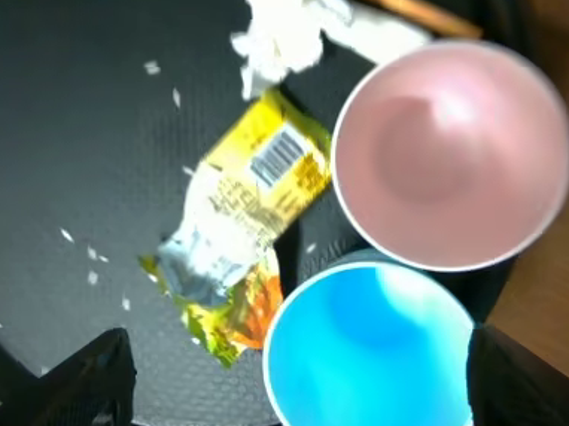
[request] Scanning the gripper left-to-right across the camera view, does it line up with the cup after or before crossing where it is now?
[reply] after
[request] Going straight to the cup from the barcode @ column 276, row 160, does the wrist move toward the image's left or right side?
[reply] right
